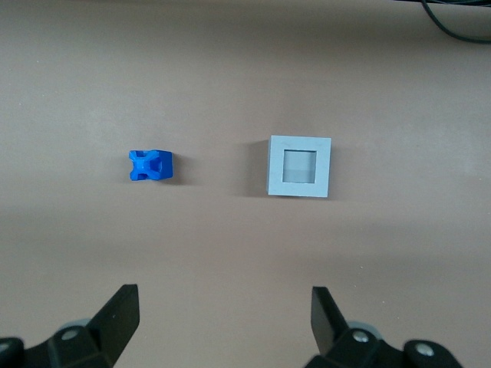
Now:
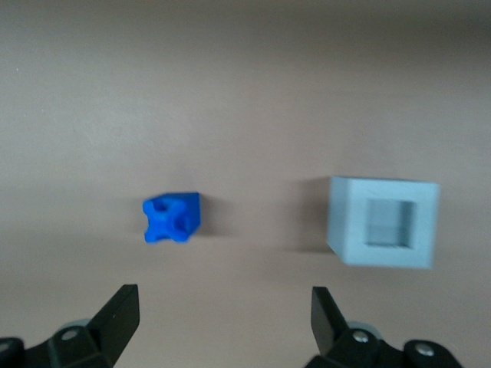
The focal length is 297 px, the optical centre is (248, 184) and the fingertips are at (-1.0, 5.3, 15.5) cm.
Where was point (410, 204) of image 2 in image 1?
[314, 153]
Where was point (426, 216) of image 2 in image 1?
[323, 161]
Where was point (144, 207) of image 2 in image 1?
[129, 154]
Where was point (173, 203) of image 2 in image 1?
[151, 152]
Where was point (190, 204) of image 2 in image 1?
[163, 155]
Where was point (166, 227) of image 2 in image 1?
[145, 167]
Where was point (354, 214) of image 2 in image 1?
[274, 159]
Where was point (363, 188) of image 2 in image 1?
[280, 141]
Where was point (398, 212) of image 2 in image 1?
[307, 160]
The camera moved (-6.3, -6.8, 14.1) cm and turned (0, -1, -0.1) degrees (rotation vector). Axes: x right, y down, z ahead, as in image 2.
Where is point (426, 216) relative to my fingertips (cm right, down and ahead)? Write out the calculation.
Same point in image 1: (323, 161)
Lens distortion: small
With the camera's turn undone = (323, 161) rotated by (0, 1, 0.1) degrees = (329, 161)
Parallax in x = 329 - 426 = -97 px
Pixels from centre = 329 - 248 = 81 px
Depth = (focal length × move right - pixels from centre × move ahead) / parallax = (297 × (-6.3) - 81 × 14.1) / (-97) = (-1871.1 - 1142.1) / (-97) = -3013.2 / (-97) = 31.1 cm
Right of the camera = (x - centre x) × depth / focal length = (426 - 248) × 31.1 / 297 = 18.6 cm
Down from the camera = (y - centre y) × depth / focal length = (216 - 184) × 31.1 / 297 = 3.4 cm
Offset = (right, down, depth) - fingertips = (18.6, 3.4, 31.1) - (-1.0, 5.3, 15.5) = (19.6, -1.9, 15.6) cm
Between the fingers? no
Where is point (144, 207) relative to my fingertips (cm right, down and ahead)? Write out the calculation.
Same point in image 1: (129, 154)
Lens distortion: small
With the camera's turn undone = (129, 154) rotated by (0, 1, 0.1) degrees = (135, 154)
Parallax in y = 154 - 207 = -53 px
Pixels from centre = 154 - 184 = -30 px
Depth = (focal length × move down - pixels from centre × move ahead) / parallax = (297 × (-6.8) - (-30) × 14.1) / (-53) = (-2019.6 - (-423)) / (-53) = -1596.6 / (-53) = 30.1 cm
Right of the camera = (x - centre x) × depth / focal length = (144 - 248) × 30.1 / 297 = -10.5 cm
Down from the camera = (y - centre y) × depth / focal length = (207 - 184) × 30.1 / 297 = 2.3 cm
Offset = (right, down, depth) - fingertips = (-10.5, 2.3, 30.1) - (-1.0, 5.3, 15.5) = (-9.5, -3.0, 14.6) cm
Between the fingers? no
